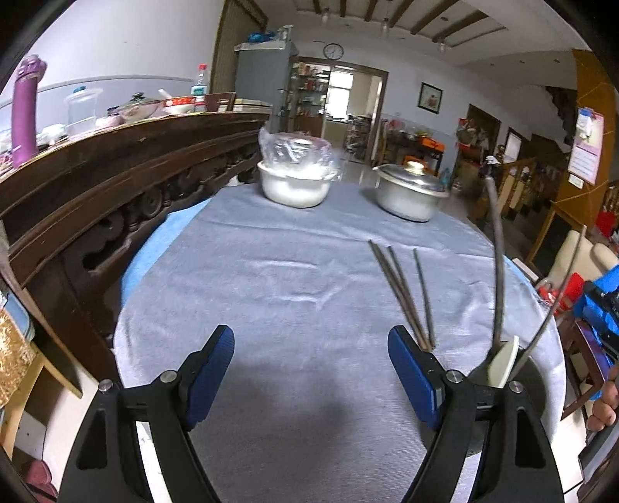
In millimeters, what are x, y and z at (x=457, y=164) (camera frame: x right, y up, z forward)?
(3094, 2100, 3881)

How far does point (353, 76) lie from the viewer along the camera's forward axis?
136.55 inches

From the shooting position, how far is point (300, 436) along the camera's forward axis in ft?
0.529

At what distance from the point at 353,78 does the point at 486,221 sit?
353.8cm

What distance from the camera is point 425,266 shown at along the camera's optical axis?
40.2 cm

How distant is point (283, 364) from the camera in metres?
0.217

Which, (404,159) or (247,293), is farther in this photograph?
(404,159)

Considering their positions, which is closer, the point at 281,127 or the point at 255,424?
the point at 255,424

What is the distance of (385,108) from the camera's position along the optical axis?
11.769 ft

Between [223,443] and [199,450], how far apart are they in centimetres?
2.2

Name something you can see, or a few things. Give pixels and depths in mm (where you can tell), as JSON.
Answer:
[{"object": "dark carved wooden sideboard", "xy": [97, 186]}, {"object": "lidded metal pot", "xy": [410, 192], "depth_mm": 524}, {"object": "grey tablecloth", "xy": [279, 286], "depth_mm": 305}, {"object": "dark holder", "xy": [532, 382]}]

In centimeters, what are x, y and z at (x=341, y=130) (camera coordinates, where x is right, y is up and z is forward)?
(68.0, 278.4, 431.9)

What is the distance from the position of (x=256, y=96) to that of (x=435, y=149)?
2.932 meters

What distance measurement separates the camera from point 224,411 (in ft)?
0.548

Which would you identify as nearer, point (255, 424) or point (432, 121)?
point (255, 424)

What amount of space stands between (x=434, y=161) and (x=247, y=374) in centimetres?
448.6

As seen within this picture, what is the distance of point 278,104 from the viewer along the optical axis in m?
2.334

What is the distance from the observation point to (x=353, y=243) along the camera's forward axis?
16.83 inches
